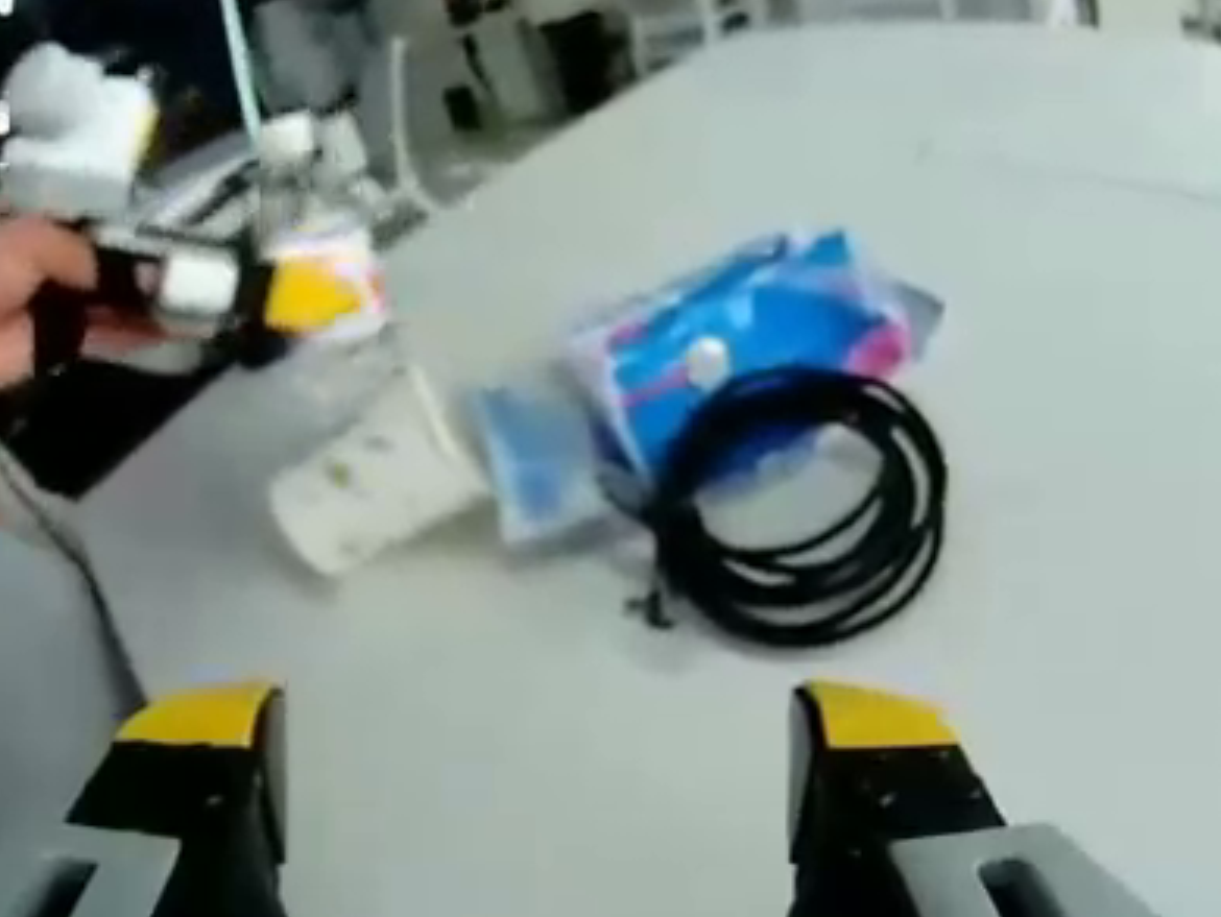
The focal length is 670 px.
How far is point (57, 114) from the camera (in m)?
0.21
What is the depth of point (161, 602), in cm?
31.5
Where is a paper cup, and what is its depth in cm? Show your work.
Pixel: (399, 474)
Edges: (342, 433), (405, 541)
Size in the image = √((405 − 342)² + (541 − 433)²) = 125 px
True size ≈ 5.1 cm
Distance = focal length × true size ÷ size in the image = 670 × 5.1 ÷ 125 = 27.3 cm
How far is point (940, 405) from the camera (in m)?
0.23
